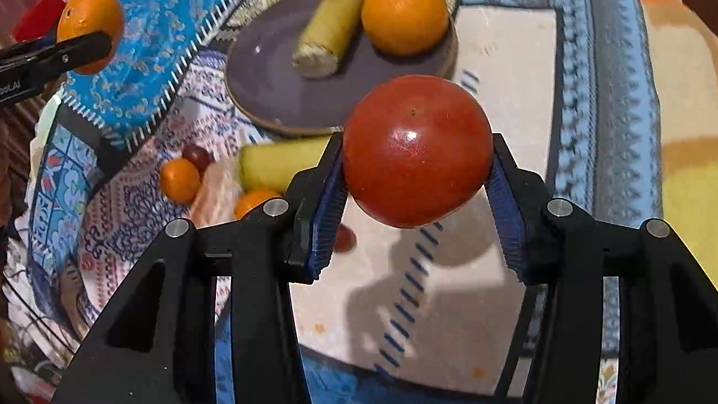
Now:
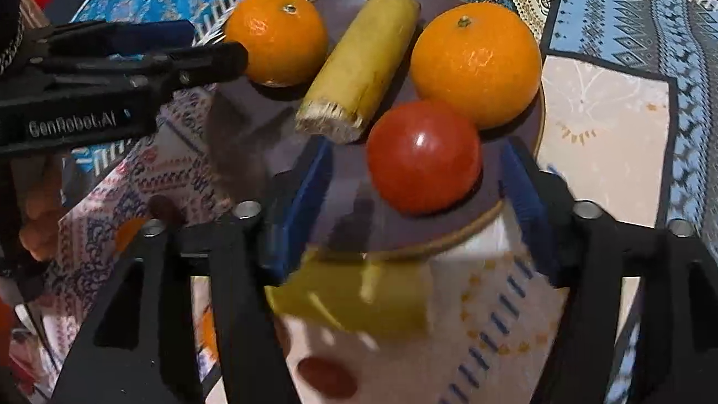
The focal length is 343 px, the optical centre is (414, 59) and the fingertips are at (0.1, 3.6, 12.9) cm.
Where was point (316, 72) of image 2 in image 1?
[301, 31]
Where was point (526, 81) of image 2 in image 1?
[436, 15]
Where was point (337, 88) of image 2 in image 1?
[319, 34]
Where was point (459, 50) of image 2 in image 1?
[389, 2]
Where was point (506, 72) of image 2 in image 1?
[419, 9]
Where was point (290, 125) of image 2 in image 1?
[289, 69]
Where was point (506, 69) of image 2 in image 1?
[419, 7]
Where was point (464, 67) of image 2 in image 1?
[393, 12]
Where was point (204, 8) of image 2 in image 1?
[204, 15]
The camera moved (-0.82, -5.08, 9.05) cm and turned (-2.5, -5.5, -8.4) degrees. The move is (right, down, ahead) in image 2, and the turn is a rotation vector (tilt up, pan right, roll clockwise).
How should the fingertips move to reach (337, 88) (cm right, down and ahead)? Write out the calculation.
Match in image 1: (319, 34)
Lens distortion: small
Corrected for the turn = (319, 34) rotated by (2.5, 5.5, 8.4) degrees = (359, 9)
Disparity in y = 9 - 88 = -79 px
Pixels from centre = 9 - 59 = -50 px
Depth = (focal length · move down - pixels from centre · move ahead) / disparity = (343 · (-5.08) - (-50) · 9.05) / (-79) = (-1742.44 - (-452.5)) / (-79) = -1289.94 / (-79) = 16.3 cm
Right of the camera = (x - centre x) · depth / focal length = (337 - 414) · 16.3 / 343 = -3.7 cm
Down from the camera = (y - centre y) · depth / focal length = (88 - 59) · 16.3 / 343 = 1.4 cm
Offset = (right, down, depth) - fingertips = (-3.7, 1.4, 16.3) - (0.1, 3.6, 12.9) = (-3.8, -2.2, 3.4) cm
Is that point where the fingertips would close? no
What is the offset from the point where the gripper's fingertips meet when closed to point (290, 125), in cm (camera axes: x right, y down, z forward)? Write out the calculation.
Match in image 1: (289, 69)
Lens distortion: small
Corrected for the turn = (289, 69) rotated by (2.5, 5.5, 8.4) degrees = (326, 39)
Disparity in y = 39 - 125 = -86 px
Pixels from centre = 39 - 59 = -20 px
Depth = (focal length · move down - pixels from centre · move ahead) / disparity = (343 · (-5.08) - (-20) · 9.05) / (-86) = (-1742.44 - (-181)) / (-86) = -1561.44 / (-86) = 18.2 cm
Right of the camera ≈ -6.9 cm
Down from the camera ≈ 3.7 cm
Offset = (right, down, depth) - fingertips = (-6.9, 3.7, 18.2) - (0.1, 3.6, 12.9) = (-7.0, 0.1, 5.3) cm
Is that point where the fingertips would close? no
